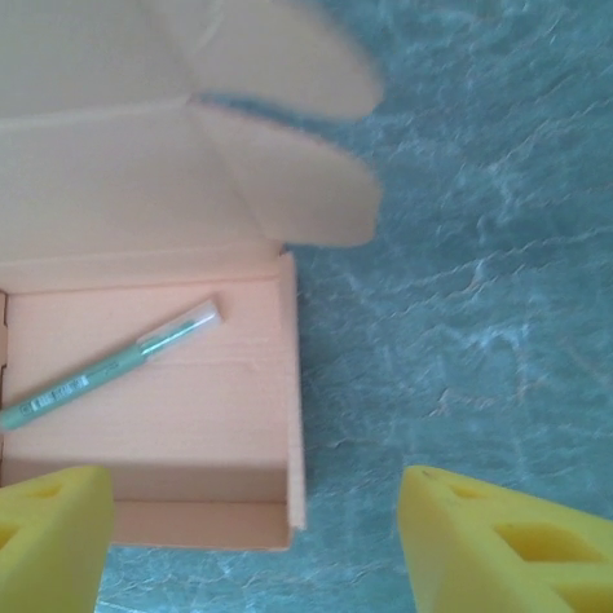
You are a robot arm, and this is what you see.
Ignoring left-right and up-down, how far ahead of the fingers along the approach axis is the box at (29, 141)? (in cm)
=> 4.4
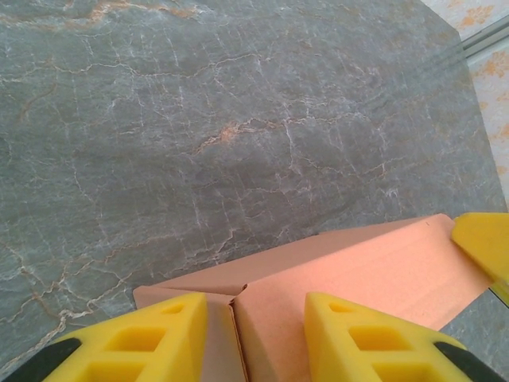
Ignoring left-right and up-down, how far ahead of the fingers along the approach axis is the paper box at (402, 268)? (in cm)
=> 3.8
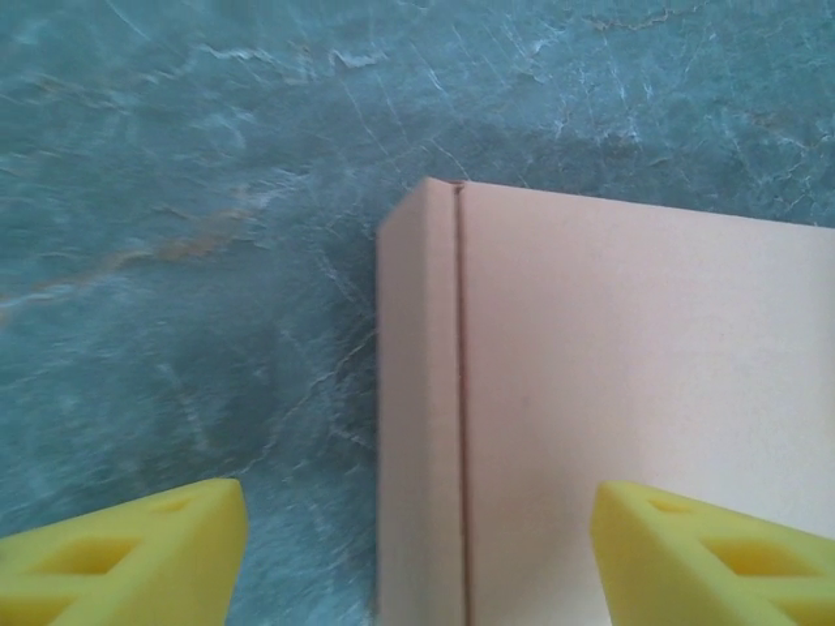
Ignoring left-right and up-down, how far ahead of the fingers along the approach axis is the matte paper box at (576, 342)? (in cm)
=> 2.4
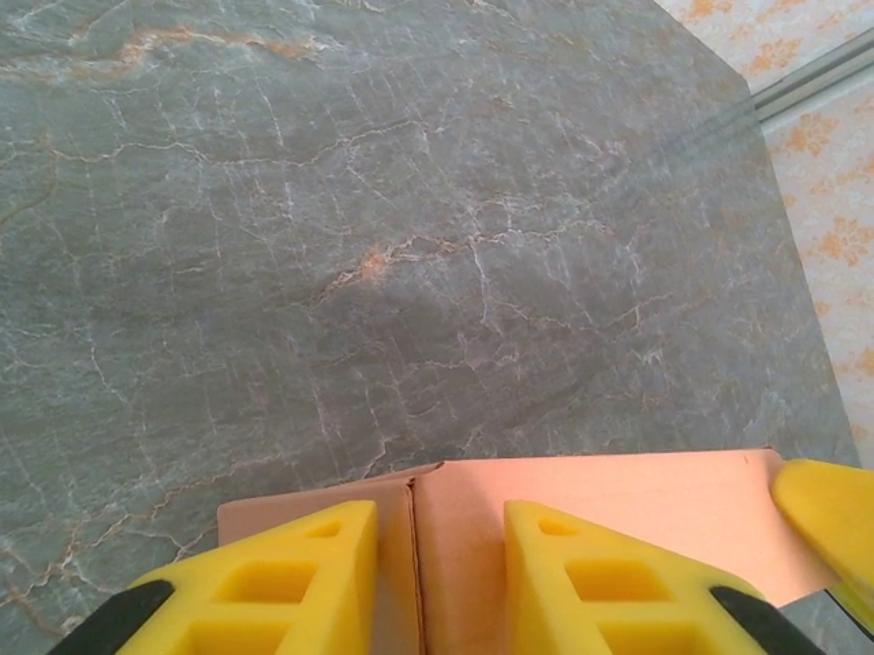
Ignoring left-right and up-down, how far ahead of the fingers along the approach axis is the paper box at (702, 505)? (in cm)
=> 3.5
